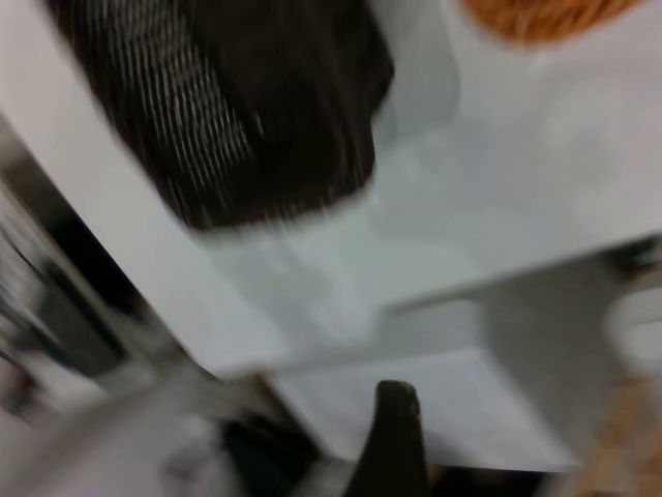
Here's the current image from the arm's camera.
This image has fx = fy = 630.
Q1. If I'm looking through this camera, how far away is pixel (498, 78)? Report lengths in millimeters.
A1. 357

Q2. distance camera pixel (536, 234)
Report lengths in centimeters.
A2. 39.5

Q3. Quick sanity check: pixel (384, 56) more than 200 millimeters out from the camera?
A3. yes

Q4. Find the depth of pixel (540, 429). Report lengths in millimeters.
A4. 567

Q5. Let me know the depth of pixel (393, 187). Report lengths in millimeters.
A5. 460

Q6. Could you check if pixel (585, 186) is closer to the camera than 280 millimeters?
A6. no

